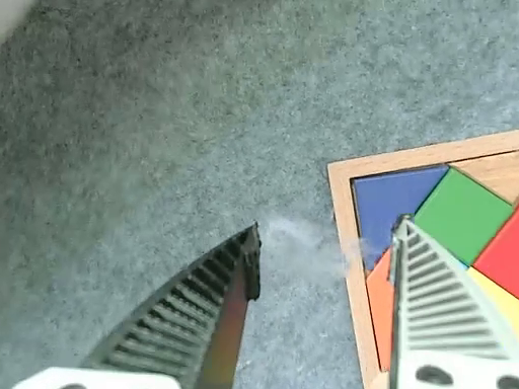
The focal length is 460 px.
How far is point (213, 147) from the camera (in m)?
0.268
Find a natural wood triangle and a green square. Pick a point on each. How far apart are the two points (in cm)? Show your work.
Natural wood triangle: pixel (509, 174), depth ≈ 21.6 cm
Green square: pixel (461, 213), depth ≈ 22.1 cm
Offset across the image ≈ 2.8 cm
Depth offset = 22.1 - 21.6 = 0.5 cm
Distance = √(offset across the image² + depth offset²) = √(2.8² + 0.5²) = 2.8 cm
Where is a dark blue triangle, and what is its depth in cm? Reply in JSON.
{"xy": [384, 197], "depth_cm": 23.2}
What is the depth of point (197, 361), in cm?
8.3
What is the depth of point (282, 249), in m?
0.256
